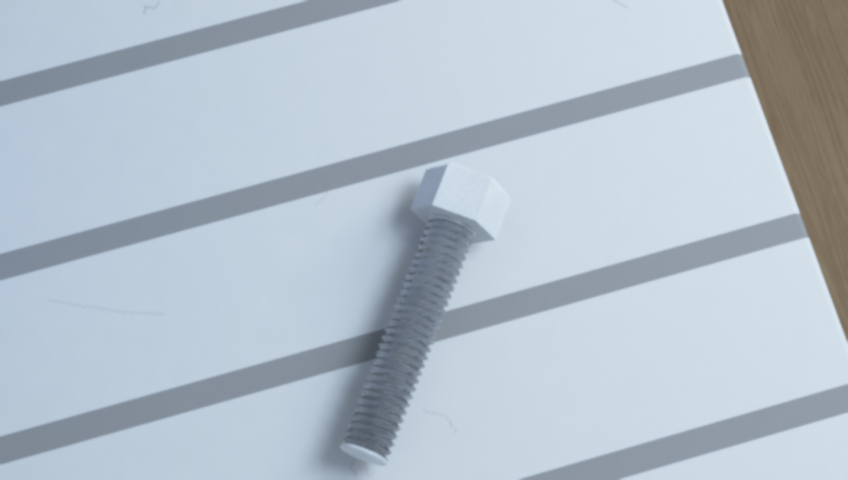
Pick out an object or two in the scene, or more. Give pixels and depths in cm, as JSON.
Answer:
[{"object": "bolt", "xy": [450, 229], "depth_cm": 59.1}]

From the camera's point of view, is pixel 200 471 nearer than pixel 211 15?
Yes

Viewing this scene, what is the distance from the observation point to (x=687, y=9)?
634 mm

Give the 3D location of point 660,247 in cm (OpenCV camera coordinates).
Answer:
(7.6, 0.2, 61.0)

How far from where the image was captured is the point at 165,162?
2.021 ft

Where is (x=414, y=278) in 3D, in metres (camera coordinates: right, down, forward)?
(-0.003, 0.012, 0.589)

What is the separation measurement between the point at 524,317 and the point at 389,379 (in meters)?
0.05

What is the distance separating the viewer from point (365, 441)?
571mm

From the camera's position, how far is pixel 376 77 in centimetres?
62.5

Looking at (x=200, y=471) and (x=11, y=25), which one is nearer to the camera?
(x=200, y=471)

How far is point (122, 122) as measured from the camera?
620 mm

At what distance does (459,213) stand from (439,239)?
0.035ft

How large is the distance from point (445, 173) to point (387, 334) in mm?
53

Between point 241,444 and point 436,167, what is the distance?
0.11 meters

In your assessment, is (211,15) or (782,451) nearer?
(782,451)

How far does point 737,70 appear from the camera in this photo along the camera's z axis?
0.63m

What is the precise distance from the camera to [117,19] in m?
0.63

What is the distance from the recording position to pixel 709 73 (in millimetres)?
627
